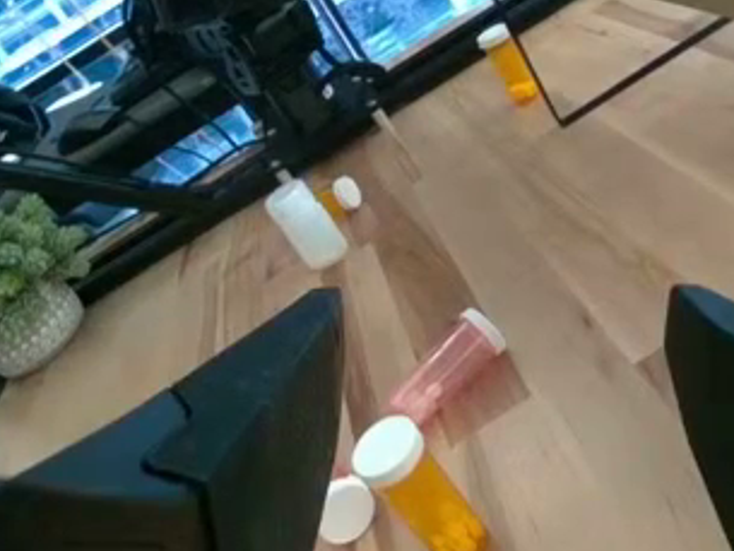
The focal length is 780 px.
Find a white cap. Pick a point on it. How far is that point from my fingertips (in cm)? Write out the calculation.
Where the fingertips would meet: pixel (520, 315), depth ≈ 10.9 cm
White cap: pixel (388, 451), depth ≈ 27.5 cm
Ahead = object depth - fingertip depth = 27.5 - 10.9 = 16.6 cm
Right of the fingertips ≈ -3.0 cm
Down from the fingertips ≈ 7.6 cm
Straight-line distance = √(ahead² + right² + down²) = √(16.6² + (-3.0)² + 7.6²) = 18.5 cm
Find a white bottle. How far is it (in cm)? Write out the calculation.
Pixel: (297, 210)
Opposite edges: (280, 188), (335, 264)
Size in pixels = √((335 - 280)² + (264 - 188)²) = 94 px
True size ≈ 6.8 cm
Distance = focal length × true size / size in pixels = 780 × 6.8 / 94 = 56.4 cm
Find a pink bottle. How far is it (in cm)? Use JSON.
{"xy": [472, 342], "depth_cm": 37.8}
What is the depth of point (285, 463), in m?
0.077
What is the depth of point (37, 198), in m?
0.680
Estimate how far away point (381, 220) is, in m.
0.573
